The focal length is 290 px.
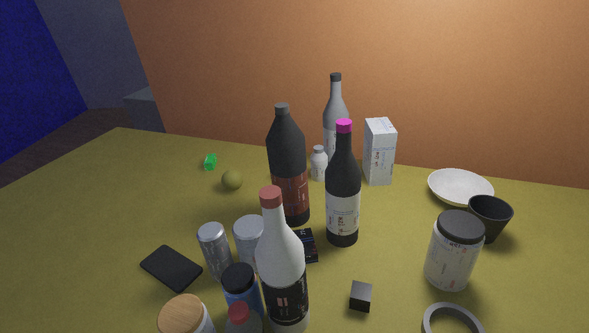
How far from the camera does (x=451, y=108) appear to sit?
1.043 metres

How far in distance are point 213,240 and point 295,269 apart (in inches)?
7.82

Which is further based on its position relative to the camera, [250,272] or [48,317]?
[48,317]

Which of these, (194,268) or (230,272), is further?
(194,268)

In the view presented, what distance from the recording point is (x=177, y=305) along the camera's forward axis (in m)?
0.432

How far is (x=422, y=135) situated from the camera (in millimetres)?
1133

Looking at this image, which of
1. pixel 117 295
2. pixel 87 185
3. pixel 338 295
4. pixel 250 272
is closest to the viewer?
pixel 250 272

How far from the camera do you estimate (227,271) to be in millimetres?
503

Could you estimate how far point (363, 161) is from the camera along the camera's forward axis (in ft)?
2.984

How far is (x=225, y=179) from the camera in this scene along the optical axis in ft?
2.803

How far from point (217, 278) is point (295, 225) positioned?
0.224m

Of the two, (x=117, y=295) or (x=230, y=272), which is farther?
(x=117, y=295)

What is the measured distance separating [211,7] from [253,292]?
1106 millimetres

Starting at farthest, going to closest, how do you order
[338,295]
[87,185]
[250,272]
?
[87,185] > [338,295] > [250,272]

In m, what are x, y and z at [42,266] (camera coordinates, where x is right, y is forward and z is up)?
(-0.602, 0.704, -0.238)

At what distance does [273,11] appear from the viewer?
3.562 ft

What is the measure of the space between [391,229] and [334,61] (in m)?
0.678

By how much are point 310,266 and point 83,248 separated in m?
0.578

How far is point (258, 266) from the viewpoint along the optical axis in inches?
17.30

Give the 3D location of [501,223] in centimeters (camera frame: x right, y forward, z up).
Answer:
(42.5, 60.4, -11.6)

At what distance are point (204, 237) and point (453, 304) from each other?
0.467 metres

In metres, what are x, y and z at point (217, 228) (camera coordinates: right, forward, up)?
(-0.151, 0.574, -0.121)

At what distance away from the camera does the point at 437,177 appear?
0.828 m
